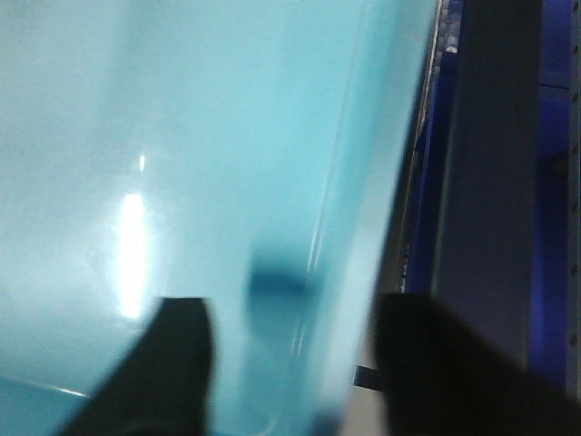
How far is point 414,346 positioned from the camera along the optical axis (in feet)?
0.288

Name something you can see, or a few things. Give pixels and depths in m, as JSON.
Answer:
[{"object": "grey upright post", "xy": [490, 182], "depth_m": 0.209}]

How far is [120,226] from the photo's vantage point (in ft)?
0.686

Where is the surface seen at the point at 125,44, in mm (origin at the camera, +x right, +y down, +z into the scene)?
(-79, -77, 218)

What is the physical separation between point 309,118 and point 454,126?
0.068m

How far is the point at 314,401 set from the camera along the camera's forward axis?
159mm

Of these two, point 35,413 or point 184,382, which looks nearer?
point 184,382

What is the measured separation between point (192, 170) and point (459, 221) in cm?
12.5

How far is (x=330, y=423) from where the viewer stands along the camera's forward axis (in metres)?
0.147

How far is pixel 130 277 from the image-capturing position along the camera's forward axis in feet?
0.681

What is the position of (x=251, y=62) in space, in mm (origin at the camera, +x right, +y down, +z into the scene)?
(-19, -69, 220)

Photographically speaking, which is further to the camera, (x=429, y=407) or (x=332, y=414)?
(x=332, y=414)

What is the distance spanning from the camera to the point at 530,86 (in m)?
0.221

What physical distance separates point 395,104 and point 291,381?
0.132 meters

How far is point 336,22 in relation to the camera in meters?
0.225

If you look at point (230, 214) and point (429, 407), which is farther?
point (230, 214)

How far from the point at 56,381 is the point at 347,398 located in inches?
5.39

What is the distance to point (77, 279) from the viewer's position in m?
0.207
